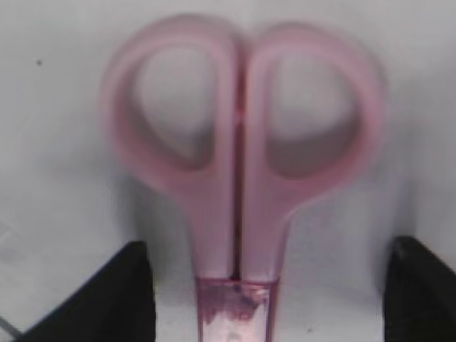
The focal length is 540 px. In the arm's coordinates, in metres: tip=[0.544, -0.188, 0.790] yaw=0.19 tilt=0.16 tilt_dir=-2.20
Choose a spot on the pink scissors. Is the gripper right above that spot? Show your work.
Pink scissors: pixel (242, 197)
Where the gripper would land: (266, 255)
Offset right in the picture ≈ -0.005 m
Offset up in the picture ≈ 0.015 m
Picture right, in the arm's axes = (cos(yaw), sin(yaw)) = (cos(0.19), sin(0.19)) = (0.982, 0.189)
Picture up, in the arm's axes = (-sin(yaw), cos(yaw)) = (-0.189, 0.982)
Move = offset right × picture right + offset up × picture up = -0.005 × (0.982, 0.189) + 0.015 × (-0.189, 0.982) = (-0.008, 0.014) m
Target = tip + move = (0.544, -0.188) + (-0.008, 0.014) = (0.536, -0.174) m
Length of the move = √((-0.008)² + 0.014²) = 0.016 m
Lined up (within 0.02 m)? 0.016 < 0.02, so yes
